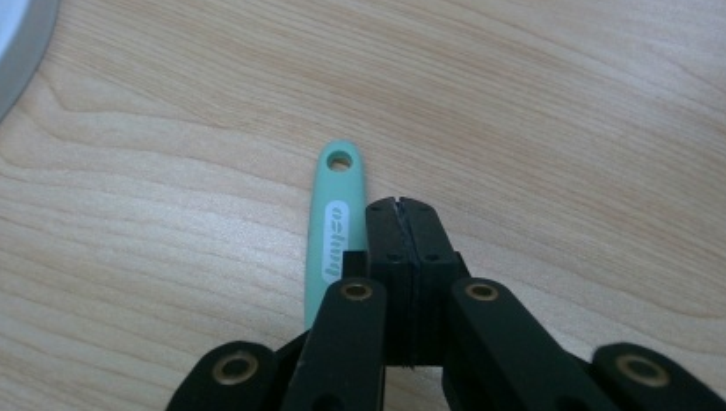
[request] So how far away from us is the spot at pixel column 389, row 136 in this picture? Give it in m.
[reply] Around 0.131 m.
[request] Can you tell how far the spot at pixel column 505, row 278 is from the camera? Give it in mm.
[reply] Around 114 mm.
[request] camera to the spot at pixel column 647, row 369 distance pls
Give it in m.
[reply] Around 0.055 m.
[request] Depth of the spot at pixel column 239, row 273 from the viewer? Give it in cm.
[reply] Around 11.5 cm.
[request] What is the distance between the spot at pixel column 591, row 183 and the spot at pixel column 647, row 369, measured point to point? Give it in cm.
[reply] Around 8.4 cm.
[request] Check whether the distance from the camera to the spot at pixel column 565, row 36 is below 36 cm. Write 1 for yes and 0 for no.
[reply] 1
